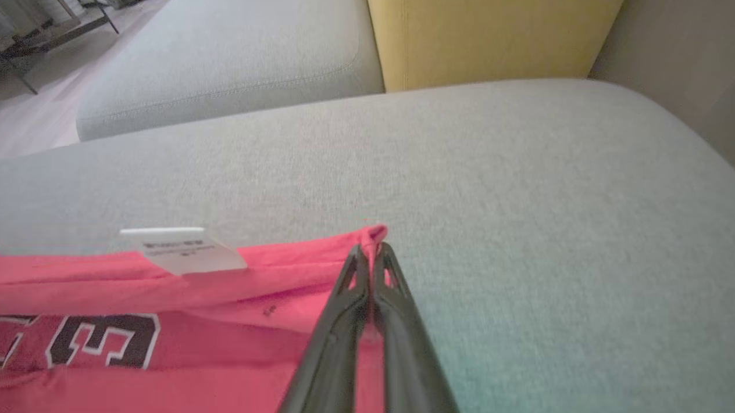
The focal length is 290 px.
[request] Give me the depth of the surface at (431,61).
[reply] 406 millimetres.
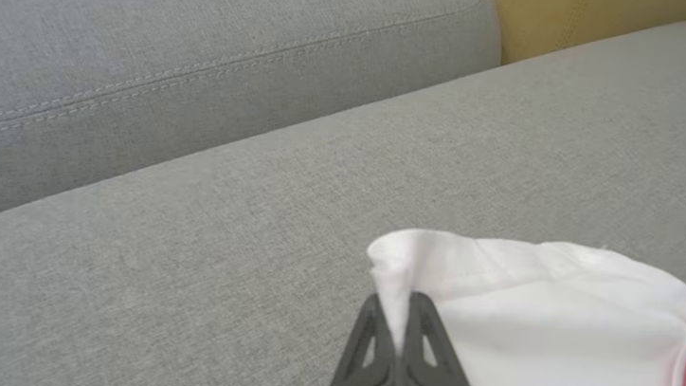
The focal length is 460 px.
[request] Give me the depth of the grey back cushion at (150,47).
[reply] 351 millimetres.
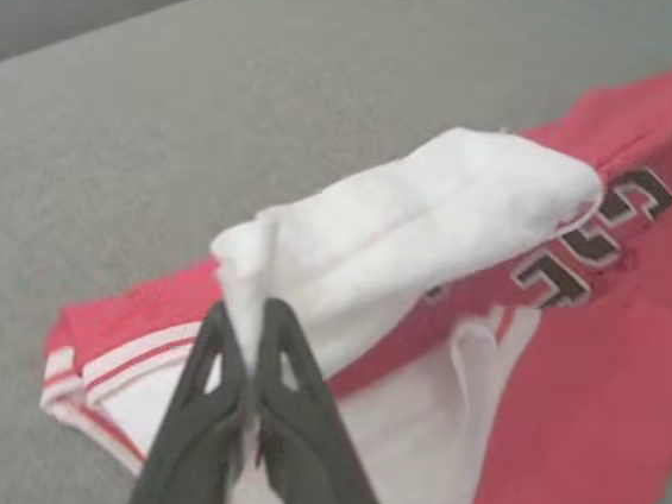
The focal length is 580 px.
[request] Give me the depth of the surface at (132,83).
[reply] 308 millimetres.
